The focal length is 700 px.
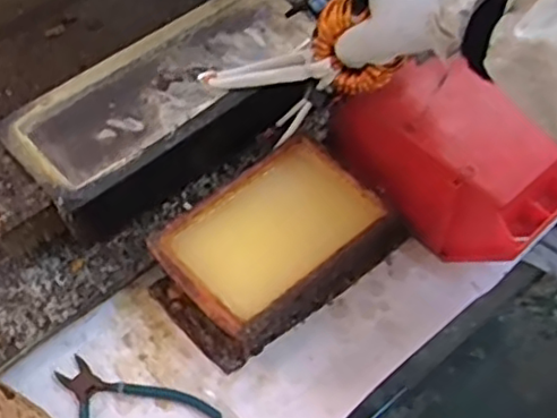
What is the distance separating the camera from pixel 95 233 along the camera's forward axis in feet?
2.300

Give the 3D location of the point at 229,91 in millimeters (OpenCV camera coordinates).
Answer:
(-50, -118, 713)

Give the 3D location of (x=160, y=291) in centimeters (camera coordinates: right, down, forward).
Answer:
(-11.5, 8.1, 67.1)

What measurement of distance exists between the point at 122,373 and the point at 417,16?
0.395 m

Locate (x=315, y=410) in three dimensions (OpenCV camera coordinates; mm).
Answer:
(32, 177, 600)

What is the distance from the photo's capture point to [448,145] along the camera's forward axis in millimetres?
646

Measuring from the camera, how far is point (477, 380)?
1.542m

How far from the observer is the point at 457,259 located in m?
0.685

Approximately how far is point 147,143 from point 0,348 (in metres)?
0.237

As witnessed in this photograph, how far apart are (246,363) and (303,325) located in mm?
68

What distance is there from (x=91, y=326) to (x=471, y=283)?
14.57 inches

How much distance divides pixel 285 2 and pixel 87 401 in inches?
18.53

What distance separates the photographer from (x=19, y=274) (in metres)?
0.687

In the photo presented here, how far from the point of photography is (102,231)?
70.7 centimetres

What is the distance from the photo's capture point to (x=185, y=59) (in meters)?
0.751

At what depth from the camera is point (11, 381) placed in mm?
612

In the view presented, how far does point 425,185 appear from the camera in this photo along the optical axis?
2.156 feet

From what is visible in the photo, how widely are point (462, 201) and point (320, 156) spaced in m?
0.148
